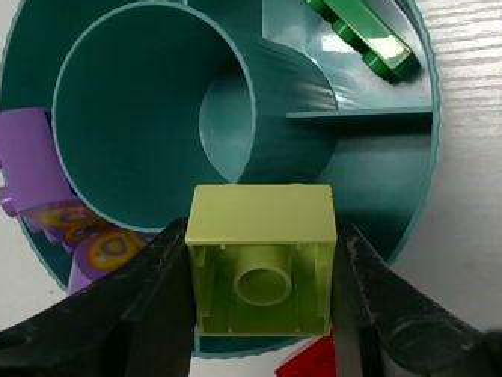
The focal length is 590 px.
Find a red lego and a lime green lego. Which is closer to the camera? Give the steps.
Red lego: pixel (306, 373), depth ≈ 25.3 cm
Lime green lego: pixel (260, 242), depth ≈ 12.9 cm
Depths: 12.9 < 25.3
Answer: lime green lego
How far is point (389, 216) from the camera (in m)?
0.23
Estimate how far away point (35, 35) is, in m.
0.21
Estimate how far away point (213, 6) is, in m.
0.20
